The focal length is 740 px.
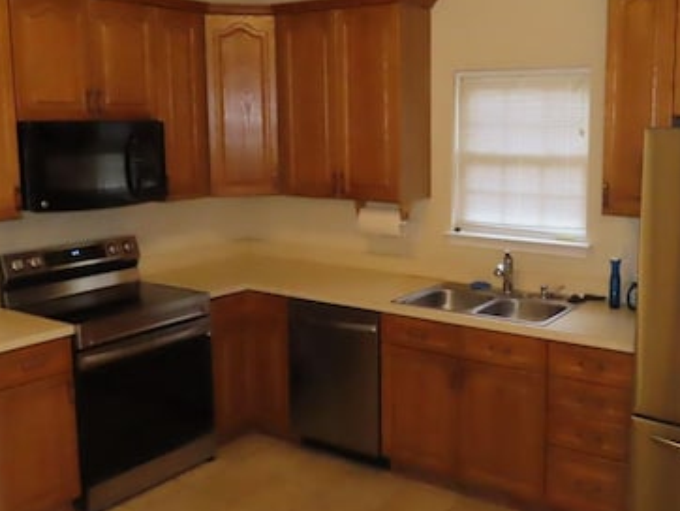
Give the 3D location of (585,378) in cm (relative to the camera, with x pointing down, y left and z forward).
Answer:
(52, -103, 305)

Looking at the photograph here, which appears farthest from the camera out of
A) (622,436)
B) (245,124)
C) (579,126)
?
(245,124)

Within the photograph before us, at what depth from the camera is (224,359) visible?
410 centimetres

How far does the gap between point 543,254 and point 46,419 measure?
2.41m

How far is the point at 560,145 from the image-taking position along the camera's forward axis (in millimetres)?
3618

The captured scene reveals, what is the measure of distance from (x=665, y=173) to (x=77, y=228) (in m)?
2.90

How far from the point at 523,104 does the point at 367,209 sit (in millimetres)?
1050

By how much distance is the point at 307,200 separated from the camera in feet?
15.3

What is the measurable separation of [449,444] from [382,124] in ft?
5.36

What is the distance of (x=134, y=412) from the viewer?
3.61 meters

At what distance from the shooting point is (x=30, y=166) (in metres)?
3.41

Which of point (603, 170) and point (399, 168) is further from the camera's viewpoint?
point (399, 168)

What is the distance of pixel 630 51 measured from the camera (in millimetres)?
3001

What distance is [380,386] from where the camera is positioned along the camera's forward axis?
146 inches

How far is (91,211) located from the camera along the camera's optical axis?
13.1ft

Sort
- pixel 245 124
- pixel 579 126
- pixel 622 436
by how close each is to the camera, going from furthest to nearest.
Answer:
1. pixel 245 124
2. pixel 579 126
3. pixel 622 436

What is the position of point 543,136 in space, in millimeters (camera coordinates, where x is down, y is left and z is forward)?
(-608, -1038, 3671)

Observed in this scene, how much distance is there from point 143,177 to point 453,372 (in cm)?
180

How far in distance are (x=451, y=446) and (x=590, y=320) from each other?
90 cm

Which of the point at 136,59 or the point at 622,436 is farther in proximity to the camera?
the point at 136,59

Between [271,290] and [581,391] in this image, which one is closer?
[581,391]

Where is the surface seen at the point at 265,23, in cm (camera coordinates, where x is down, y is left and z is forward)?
(-130, 41, 418)

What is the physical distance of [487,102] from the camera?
3.85m
